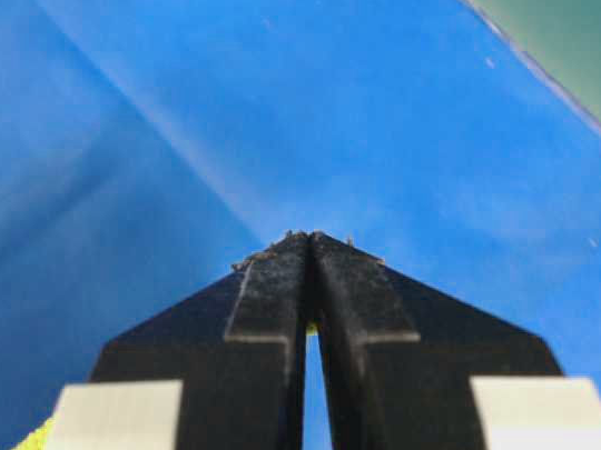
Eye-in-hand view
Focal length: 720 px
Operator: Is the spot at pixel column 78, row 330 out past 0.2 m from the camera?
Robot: yes
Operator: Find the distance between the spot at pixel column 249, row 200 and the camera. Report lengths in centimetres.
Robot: approximately 33.0 cm
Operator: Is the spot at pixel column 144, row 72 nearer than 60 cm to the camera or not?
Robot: yes
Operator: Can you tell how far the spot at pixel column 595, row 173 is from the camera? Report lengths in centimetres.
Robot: approximately 34.6 cm
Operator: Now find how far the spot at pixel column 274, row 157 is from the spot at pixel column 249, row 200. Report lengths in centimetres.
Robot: approximately 2.4 cm
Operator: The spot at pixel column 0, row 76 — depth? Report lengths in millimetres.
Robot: approximately 331 mm
